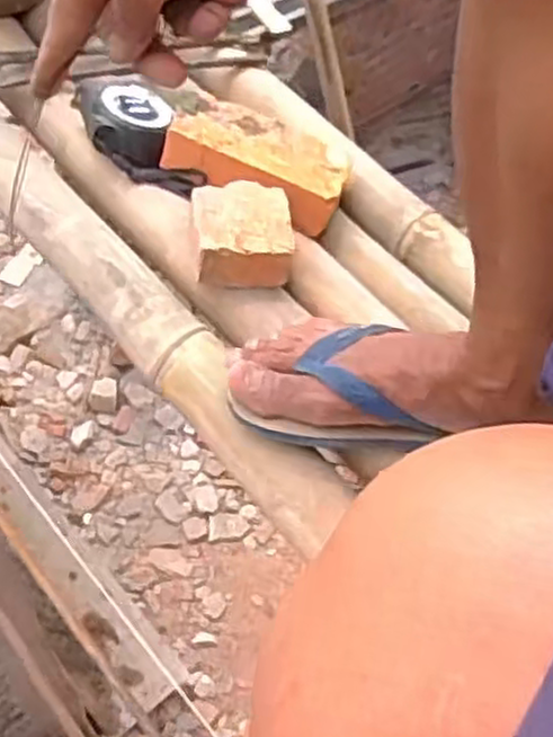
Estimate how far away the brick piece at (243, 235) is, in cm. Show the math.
Edges: (243, 181), (243, 289)
Actual size ≈ 8.8 cm
Apparent size = 289 - 181 = 108 px
Focal length ≈ 820 px
Depth = focal length × actual size / apparent size = 820 × 8.8 / 108 = 66.8 cm
